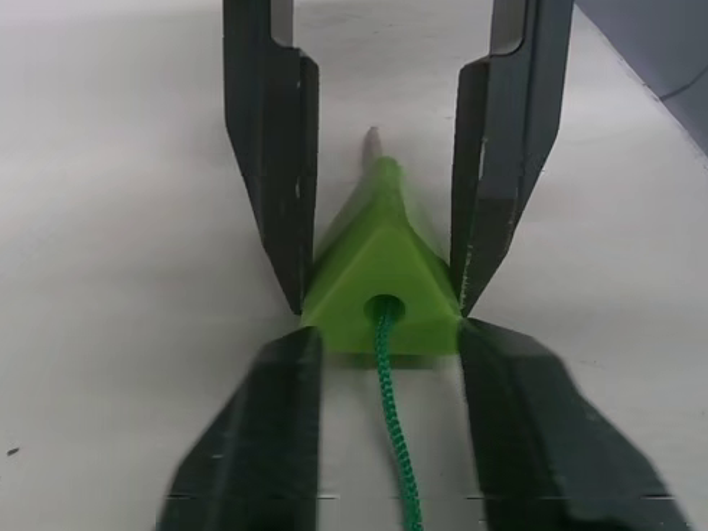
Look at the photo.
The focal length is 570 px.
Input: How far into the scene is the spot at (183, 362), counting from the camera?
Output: 0.115 m
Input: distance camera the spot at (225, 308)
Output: 0.124 m
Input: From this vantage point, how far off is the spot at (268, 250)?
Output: 0.108 m
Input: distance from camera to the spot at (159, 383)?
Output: 0.112 m
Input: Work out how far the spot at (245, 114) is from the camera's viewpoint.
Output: 0.103 m
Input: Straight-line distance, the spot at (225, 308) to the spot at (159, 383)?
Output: 0.022 m
